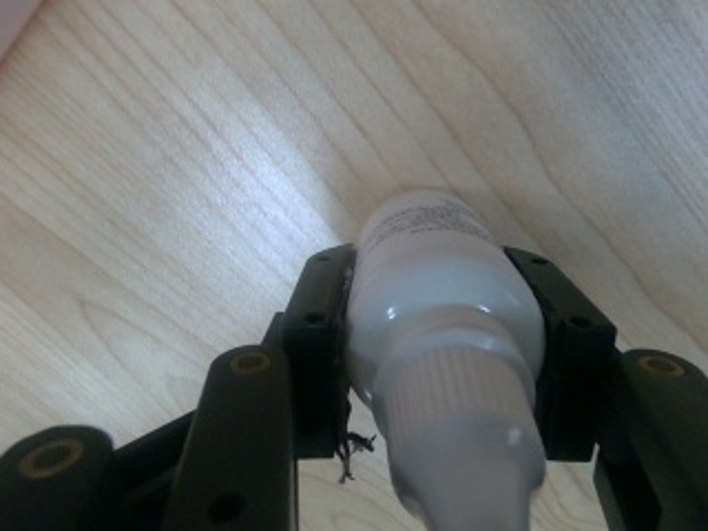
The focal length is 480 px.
From the viewpoint of this photo, the small white plastic bottle @ (441, 321) is 6.8 cm away.
Measured from the camera, the farther of the surface at (492, 306) and the surface at (359, 472) is the surface at (359, 472).
In the real scene, the surface at (359, 472) and the small white plastic bottle @ (441, 321) are separated by 9.4 cm, point to point.
